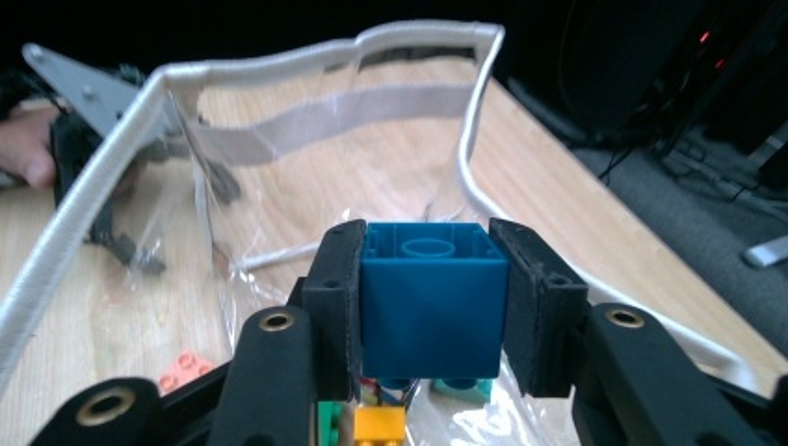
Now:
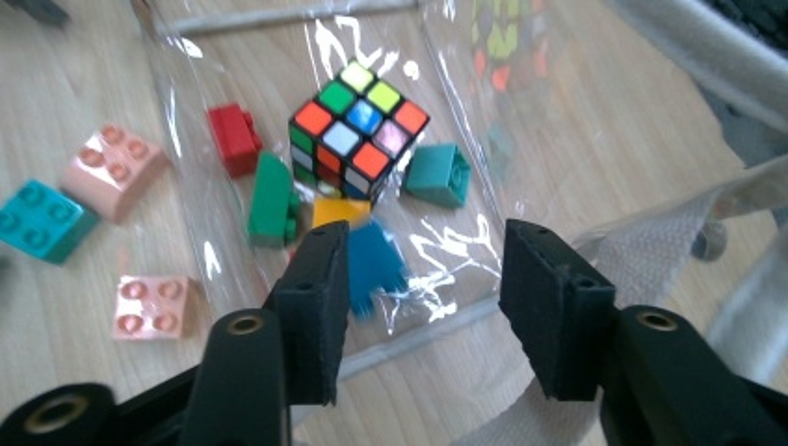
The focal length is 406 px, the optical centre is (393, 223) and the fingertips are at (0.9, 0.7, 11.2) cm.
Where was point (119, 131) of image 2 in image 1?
[192, 357]
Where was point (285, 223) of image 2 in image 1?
[329, 434]
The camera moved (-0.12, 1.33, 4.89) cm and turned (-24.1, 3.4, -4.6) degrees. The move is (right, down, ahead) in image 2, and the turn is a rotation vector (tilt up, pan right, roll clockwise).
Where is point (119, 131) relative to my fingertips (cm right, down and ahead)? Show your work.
In image 1: (192, 357)
Lens distortion: small
Without the rotation = (192, 357) rotated by (24.1, -3.4, 4.6) degrees = (166, 166)
Shift in x = 166 - 119 = 47 px
Pixels from centre = 166 - 393 = -227 px
Depth = (focal length · move right - pixels from centre · move ahead) / shift = (406 · (-0.12) - (-227) · 4.89) / 47 = (-48.72 - (-1110.03)) / 47 = 1061.31 / 47 = 22.6 cm
Right of the camera ≈ -15.4 cm
Down from the camera ≈ -5.2 cm
Offset = (right, down, depth) - fingertips = (-15.4, -5.2, 22.6) - (0.9, 0.7, 11.2) = (-16.3, -5.9, 11.4) cm
Between the fingers? no
